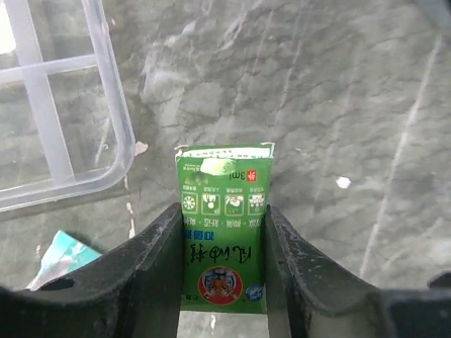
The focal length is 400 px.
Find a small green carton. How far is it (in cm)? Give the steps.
Location: (223, 187)
Edge pixels: (224, 146), (224, 312)
Apparent size = 312 - 146 = 166 px
Physical size: about 5.7 cm
Depth = focal length * physical size / apparent size = 400 * 5.7 / 166 = 13.7 cm
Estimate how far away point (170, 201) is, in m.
0.208
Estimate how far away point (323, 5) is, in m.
0.206
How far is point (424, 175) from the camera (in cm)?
22.8
